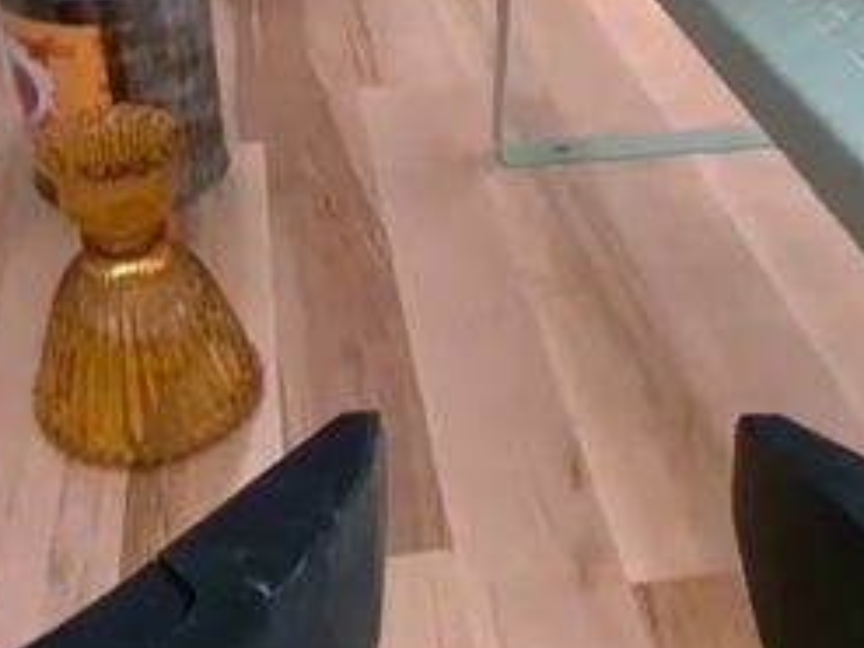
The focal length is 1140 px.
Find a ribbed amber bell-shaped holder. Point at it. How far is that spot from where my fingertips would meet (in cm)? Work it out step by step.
Where the fingertips would meet: pixel (588, 462), depth ≈ 10.9 cm
Ribbed amber bell-shaped holder: pixel (152, 376), depth ≈ 32.7 cm
Ahead = object depth - fingertip depth = 32.7 - 10.9 = 21.8 cm
Right of the fingertips ≈ -10.4 cm
Down from the fingertips ≈ 1.3 cm
Straight-line distance = √(ahead² + right² + down²) = √(21.8² + (-10.4)² + 1.3²) = 24.2 cm
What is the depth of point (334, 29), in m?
0.584
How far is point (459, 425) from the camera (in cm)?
35.1
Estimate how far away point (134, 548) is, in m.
0.306
